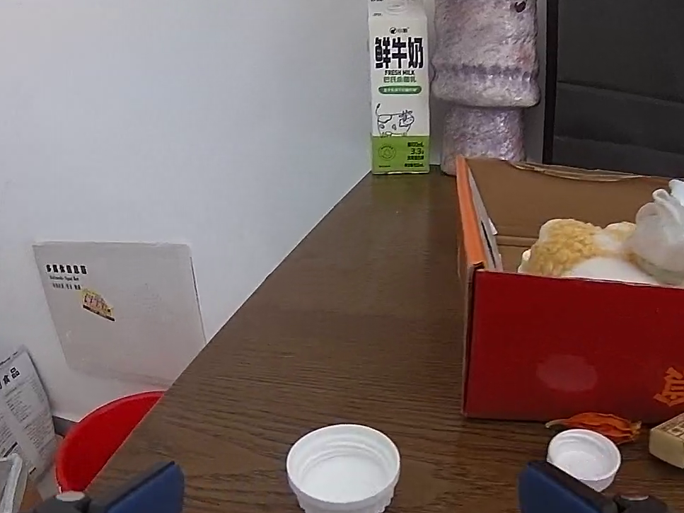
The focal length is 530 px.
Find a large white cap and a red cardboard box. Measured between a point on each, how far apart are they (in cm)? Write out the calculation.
Large white cap: pixel (343, 482), depth ≈ 18.2 cm
Red cardboard box: pixel (605, 349), depth ≈ 19.4 cm
Offset in the image plane ≈ 11.4 cm
Depth offset = 19.4 - 18.2 = 1.2 cm
Straight-line distance = √(offset in the image plane² + depth offset²) = √(11.4² + 1.2²) = 11.5 cm
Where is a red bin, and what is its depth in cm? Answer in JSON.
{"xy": [102, 438], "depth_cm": 97.7}
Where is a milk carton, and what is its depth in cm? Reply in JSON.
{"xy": [400, 88], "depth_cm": 58.7}
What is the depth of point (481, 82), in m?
0.53
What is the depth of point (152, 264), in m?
0.94
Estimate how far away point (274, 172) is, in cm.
78.8
